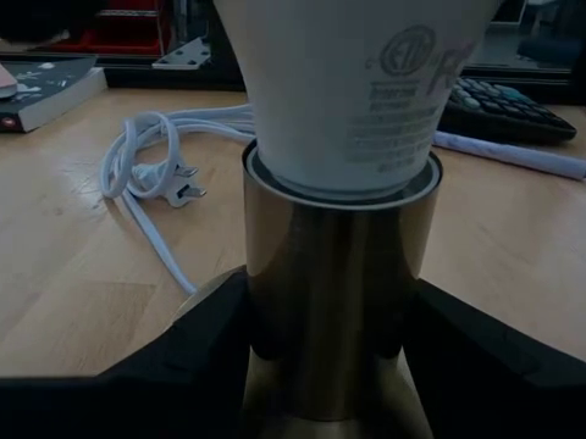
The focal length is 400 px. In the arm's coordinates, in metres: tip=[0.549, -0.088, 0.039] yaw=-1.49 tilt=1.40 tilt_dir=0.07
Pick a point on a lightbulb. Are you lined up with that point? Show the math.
Lightbulb: pixel (347, 90)
Going straight down, the gripper lands at: (315, 371)
Gap right in the image ≈ -0.005 m, ignoring height (the point only appears right of the landing spot because of the viewpoint)
Gap up in the image ≈ -0.027 m, ignoring height (the point only appears above the landing spot because of the viewpoint)
Image right, in the arm's axes = (cos(yaw), sin(yaw)) = (cos(-1.49), sin(-1.49)) = (0.081, -0.997)
Image up, in the arm's axes = (-sin(yaw), cos(yaw)) = (0.997, 0.081)
Move = gap right × image right + gap up × image up = -0.005 × (0.081, -0.997) + (-0.027) × (0.997, 0.081) = (-0.027, 0.003) m
Goal = tip + move = (0.549, -0.088) + (-0.027, 0.003) = (0.522, -0.085) m
Length of the move = √((-0.027)² + 0.003²) = 0.027 m
Lined up (within 0.02 m)? 0.027 ≥ 0.02, so no
